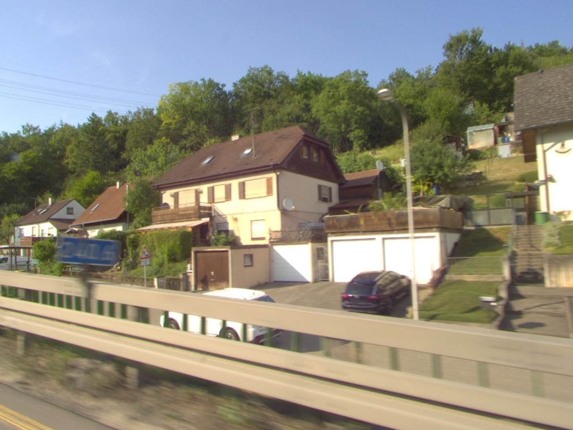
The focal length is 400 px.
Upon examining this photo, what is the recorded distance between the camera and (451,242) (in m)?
22.1

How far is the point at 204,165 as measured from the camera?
31.9 metres

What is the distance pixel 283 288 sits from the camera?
22072mm

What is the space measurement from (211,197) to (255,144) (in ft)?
17.8

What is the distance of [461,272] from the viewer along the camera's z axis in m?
19.0

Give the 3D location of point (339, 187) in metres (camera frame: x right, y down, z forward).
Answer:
(4.50, -2.21, 34.17)

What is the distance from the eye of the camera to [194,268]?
23.4m

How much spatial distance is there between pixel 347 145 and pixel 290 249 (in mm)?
47564

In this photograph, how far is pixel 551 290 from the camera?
1615cm

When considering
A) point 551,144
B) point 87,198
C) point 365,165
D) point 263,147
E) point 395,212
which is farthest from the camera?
point 87,198

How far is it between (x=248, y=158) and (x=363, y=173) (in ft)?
36.3

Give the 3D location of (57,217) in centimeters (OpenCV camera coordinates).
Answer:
(-3024, 34, 5061)

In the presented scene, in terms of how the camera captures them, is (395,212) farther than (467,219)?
No

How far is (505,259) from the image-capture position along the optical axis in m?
17.4

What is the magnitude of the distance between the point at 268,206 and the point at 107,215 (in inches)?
817

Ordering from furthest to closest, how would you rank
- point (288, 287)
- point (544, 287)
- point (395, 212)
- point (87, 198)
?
point (87, 198) → point (288, 287) → point (395, 212) → point (544, 287)

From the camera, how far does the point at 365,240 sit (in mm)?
22061

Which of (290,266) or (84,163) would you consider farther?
(84,163)

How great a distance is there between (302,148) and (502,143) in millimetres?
27195

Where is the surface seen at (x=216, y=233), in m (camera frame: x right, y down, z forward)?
(-4.66, 1.18, 26.21)

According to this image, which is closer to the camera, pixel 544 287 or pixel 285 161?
pixel 544 287

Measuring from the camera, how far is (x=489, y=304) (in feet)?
42.6

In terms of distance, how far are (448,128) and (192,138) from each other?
4646 cm
